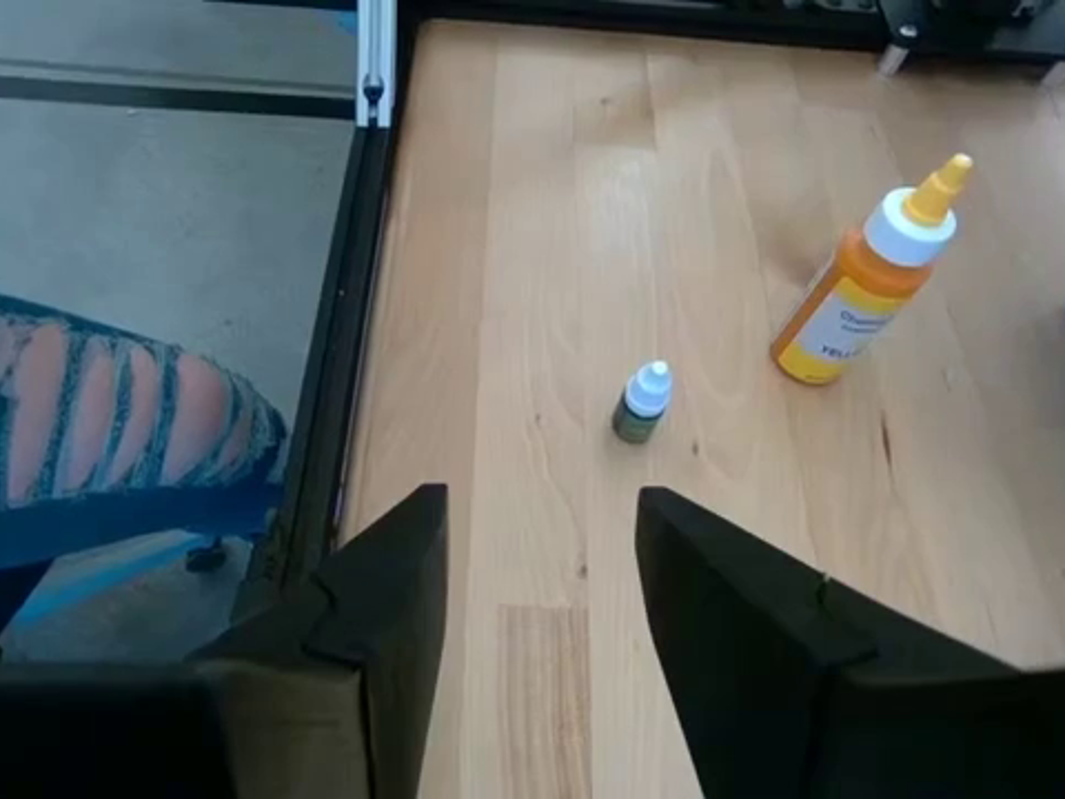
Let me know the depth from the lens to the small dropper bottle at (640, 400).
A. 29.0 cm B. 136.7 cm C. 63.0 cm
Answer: A
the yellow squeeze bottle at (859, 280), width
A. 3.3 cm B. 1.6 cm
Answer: A
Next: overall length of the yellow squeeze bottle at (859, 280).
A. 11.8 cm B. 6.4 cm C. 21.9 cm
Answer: A
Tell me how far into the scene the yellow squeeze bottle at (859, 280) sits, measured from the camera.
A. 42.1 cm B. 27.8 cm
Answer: B
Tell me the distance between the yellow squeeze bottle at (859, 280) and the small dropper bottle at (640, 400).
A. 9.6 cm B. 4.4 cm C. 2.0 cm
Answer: A
